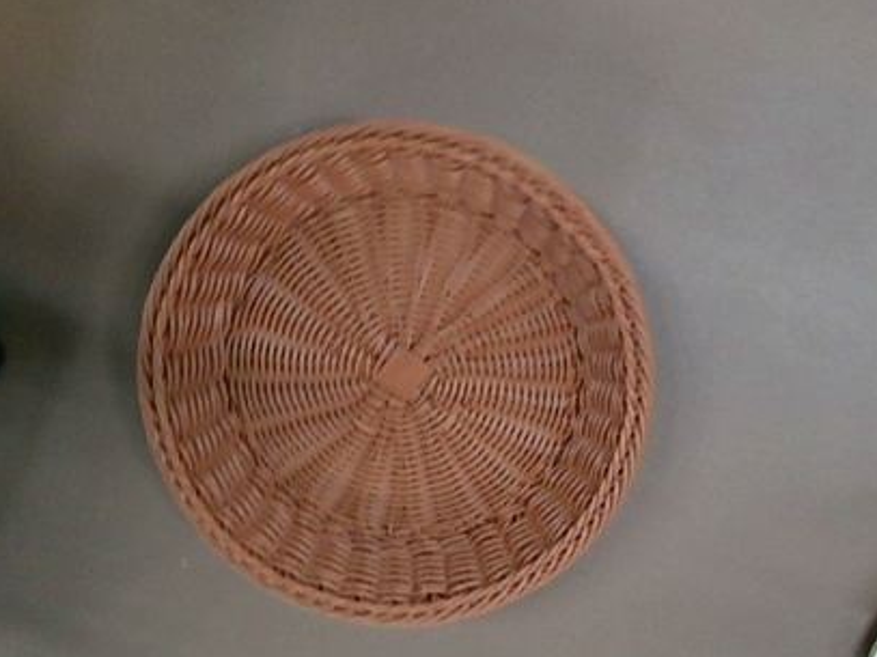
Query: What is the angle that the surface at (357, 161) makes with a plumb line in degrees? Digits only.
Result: 35
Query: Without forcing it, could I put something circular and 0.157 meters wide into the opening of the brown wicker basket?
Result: Yes.
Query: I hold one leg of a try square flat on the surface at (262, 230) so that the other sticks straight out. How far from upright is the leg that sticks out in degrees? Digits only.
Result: 55
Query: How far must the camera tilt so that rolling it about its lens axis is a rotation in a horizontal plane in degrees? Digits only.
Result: 9
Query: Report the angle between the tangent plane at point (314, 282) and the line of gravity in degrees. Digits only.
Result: 89
